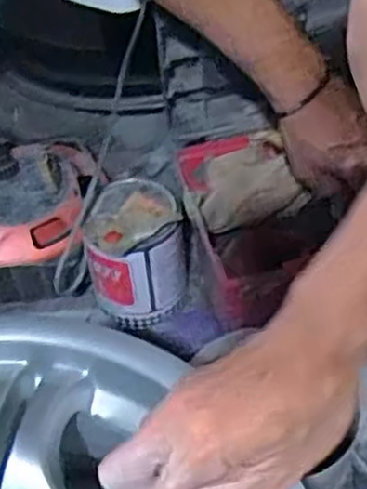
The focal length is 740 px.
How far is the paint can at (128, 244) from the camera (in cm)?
78.7
